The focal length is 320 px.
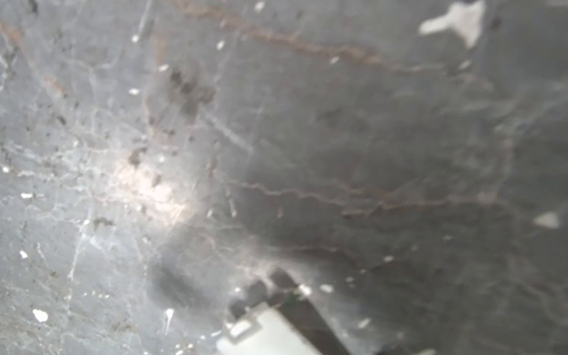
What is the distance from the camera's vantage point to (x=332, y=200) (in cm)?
8.8

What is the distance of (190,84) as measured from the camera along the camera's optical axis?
85 millimetres

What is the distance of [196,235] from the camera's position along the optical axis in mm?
97

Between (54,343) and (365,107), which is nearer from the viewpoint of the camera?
(365,107)

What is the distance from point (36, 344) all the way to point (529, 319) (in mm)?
178

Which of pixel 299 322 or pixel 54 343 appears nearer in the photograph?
pixel 299 322

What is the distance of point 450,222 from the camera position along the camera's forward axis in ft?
0.283

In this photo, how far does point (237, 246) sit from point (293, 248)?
0.017 m

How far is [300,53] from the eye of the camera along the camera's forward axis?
0.263ft

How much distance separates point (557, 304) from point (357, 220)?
0.049 m

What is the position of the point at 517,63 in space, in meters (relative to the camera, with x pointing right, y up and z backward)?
(0.047, 0.022, -0.076)

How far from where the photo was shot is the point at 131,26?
83mm

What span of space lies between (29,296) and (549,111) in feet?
0.579

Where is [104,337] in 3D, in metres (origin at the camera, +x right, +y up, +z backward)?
(-0.072, -0.060, -0.114)

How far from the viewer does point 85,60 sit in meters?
0.087

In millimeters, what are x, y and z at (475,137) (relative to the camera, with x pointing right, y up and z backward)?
(42, 8, -81)

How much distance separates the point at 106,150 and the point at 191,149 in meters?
0.030

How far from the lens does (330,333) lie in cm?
9.9

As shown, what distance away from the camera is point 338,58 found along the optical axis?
7.9 centimetres
